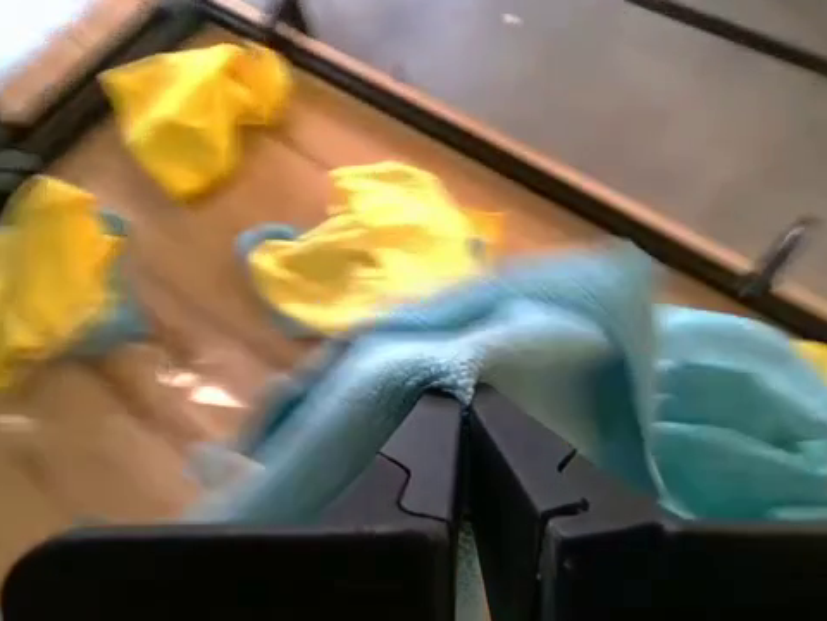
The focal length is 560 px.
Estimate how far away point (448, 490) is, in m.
0.065
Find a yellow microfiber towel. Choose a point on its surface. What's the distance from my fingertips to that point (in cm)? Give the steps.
Where the fingertips would meet: at (468, 406), depth ≈ 10.9 cm
Yellow microfiber towel: at (190, 94), depth ≈ 59.9 cm
Forward = object depth - fingertip depth = 59.9 - 10.9 = 49.0 cm
Right of the fingertips ≈ -25.2 cm
Down from the fingertips ≈ -25.3 cm
Distance = sqrt(forward^2 + right^2 + down^2) = sqrt(49.0^2 + (-25.2)^2 + (-25.3)^2) = 60.6 cm
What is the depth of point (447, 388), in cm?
10.0
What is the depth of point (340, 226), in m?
0.518
